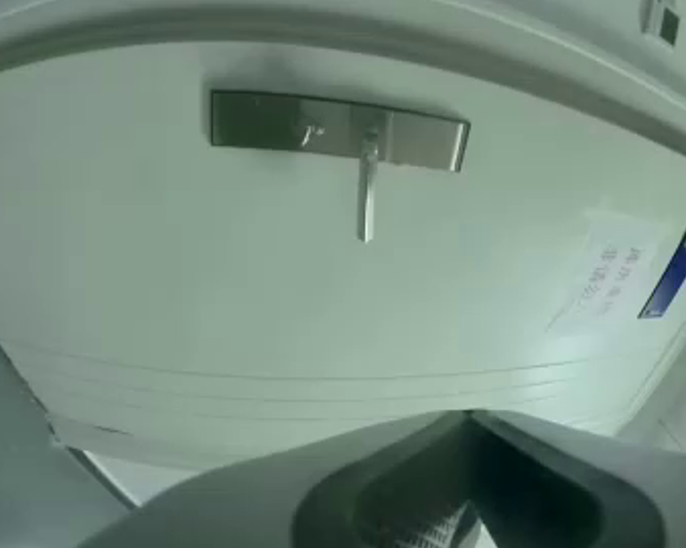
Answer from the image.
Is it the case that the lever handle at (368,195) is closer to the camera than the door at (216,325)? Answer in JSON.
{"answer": true}

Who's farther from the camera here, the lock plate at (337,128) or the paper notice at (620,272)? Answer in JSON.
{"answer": "paper notice"}

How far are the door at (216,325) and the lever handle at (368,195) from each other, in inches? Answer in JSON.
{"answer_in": 15.3}

